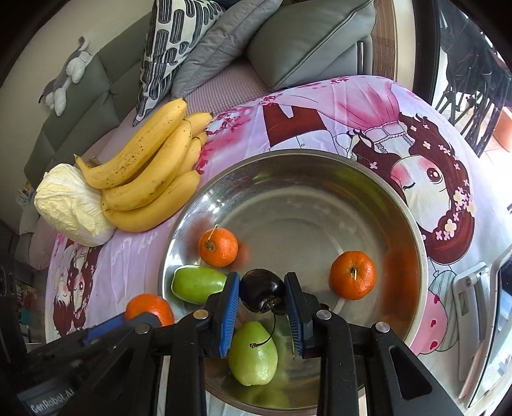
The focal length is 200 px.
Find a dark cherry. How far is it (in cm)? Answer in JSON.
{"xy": [262, 289], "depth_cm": 10.8}
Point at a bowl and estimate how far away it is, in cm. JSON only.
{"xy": [287, 179], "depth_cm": 19.0}
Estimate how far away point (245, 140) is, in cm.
25.4
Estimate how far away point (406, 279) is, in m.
0.11
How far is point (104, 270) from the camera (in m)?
0.24
